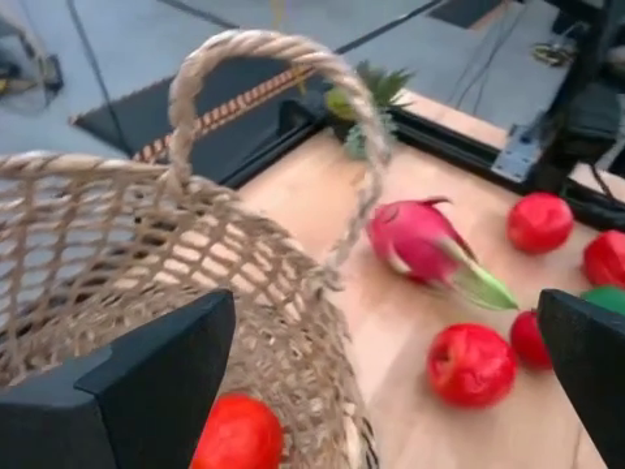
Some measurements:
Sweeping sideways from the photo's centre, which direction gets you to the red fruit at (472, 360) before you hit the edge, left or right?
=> Right.
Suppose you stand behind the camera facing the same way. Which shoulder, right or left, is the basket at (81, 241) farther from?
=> Right.
